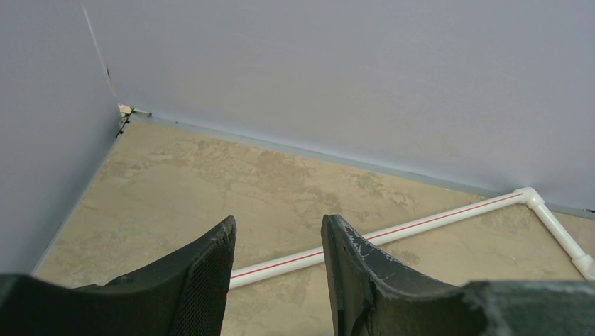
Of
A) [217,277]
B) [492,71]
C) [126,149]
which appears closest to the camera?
[217,277]

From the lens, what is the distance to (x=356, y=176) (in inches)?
25.45

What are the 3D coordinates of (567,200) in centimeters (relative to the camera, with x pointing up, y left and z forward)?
(-7.7, -64.5, 71.1)

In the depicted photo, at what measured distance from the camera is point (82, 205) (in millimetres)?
495

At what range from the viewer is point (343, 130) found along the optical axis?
61.2 centimetres

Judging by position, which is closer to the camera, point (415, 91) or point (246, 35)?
point (246, 35)

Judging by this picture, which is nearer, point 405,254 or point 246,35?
point 246,35

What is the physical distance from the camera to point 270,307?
18.24 inches

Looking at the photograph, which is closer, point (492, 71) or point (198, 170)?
point (492, 71)

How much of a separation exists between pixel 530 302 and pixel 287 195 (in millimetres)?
556

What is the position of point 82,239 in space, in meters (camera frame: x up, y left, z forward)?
(-0.109, 0.329, 0.465)

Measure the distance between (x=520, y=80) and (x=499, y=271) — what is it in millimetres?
361

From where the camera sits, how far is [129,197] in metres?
0.518

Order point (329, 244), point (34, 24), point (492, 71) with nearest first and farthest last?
point (329, 244) < point (34, 24) < point (492, 71)

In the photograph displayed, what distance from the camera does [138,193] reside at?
1.726 ft

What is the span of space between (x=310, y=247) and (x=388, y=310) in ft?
1.600

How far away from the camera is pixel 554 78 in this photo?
0.463 meters

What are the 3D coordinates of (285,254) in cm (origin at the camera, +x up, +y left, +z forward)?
(-14.6, 2.0, 51.7)

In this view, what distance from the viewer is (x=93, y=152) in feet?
1.839

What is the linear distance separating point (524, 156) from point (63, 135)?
2.767ft

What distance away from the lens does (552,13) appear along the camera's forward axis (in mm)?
391

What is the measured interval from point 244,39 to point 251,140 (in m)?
0.221

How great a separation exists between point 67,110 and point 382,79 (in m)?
0.507
